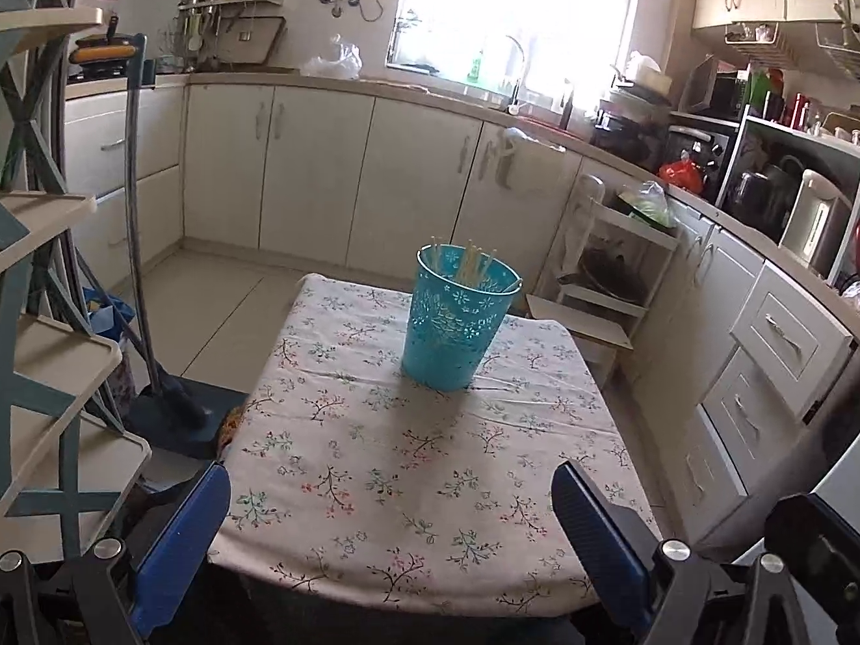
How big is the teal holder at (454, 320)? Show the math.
Real size ≈ 19.8 cm
Edges: (452, 391), (474, 247)
Size in pixels = √((474 − 452)² + (391 − 247)²) = 146 px
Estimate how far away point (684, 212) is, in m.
1.044
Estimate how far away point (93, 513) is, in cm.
34.3
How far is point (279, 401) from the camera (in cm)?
45.4
